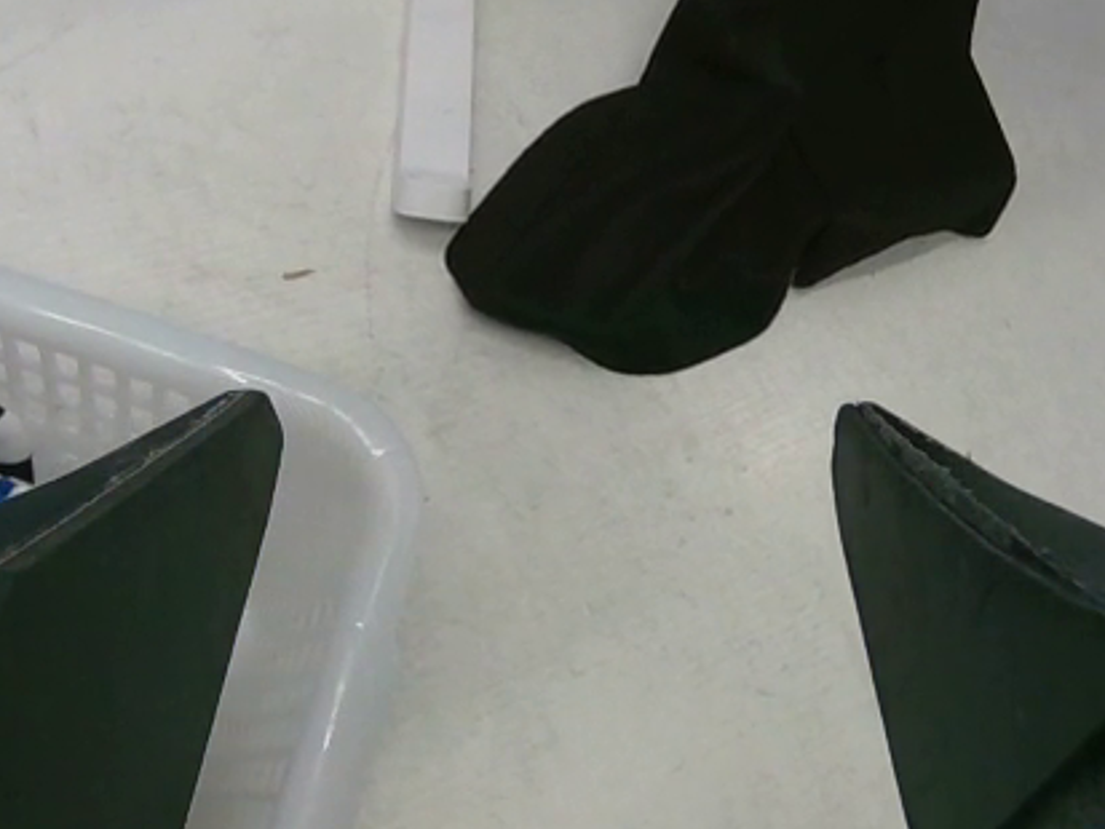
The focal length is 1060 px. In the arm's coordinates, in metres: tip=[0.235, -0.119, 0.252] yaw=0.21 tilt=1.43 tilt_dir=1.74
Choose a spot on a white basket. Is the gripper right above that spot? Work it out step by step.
White basket: at (94, 370)
Spot straight below the gripper: (375, 704)
Error right in the image ≈ -0.093 m
Error up in the image ≈ 0.065 m
Image right, in the arm's axes = (cos(yaw), sin(yaw)) = (cos(0.21), sin(0.21)) = (0.978, 0.208)
Image up, in the arm's axes = (-sin(yaw), cos(yaw)) = (-0.208, 0.978)
Move = error right × image right + error up × image up = -0.093 × (0.978, 0.208) + 0.065 × (-0.208, 0.978) = (-0.104, 0.044) m
Goal = tip + move = (0.235, -0.119) + (-0.104, 0.044) = (0.131, -0.075) m
Length of the move = √((-0.104)² + 0.044²) = 0.113 m
Lined up (within 0.02 m)? 0.113 ≥ 0.02, so no
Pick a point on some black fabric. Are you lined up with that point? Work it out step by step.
Black fabric: at (809, 127)
Spot straight below the gripper: (375, 704)
Error right in the image ≈ 0.164 m
Error up in the image ≈ 0.257 m
Image right, in the arm's axes = (cos(yaw), sin(yaw)) = (cos(0.21), sin(0.21)) = (0.978, 0.208)
Image up, in the arm's axes = (-sin(yaw), cos(yaw)) = (-0.208, 0.978)
Move = error right × image right + error up × image up = 0.164 × (0.978, 0.208) + 0.257 × (-0.208, 0.978) = (0.107, 0.285) m
Goal = tip + move = (0.235, -0.119) + (0.107, 0.285) = (0.342, 0.166) m
Length of the move = √(0.107² + 0.285²) = 0.304 m
Lined up (within 0.02 m)? 0.304 ≥ 0.02, so no
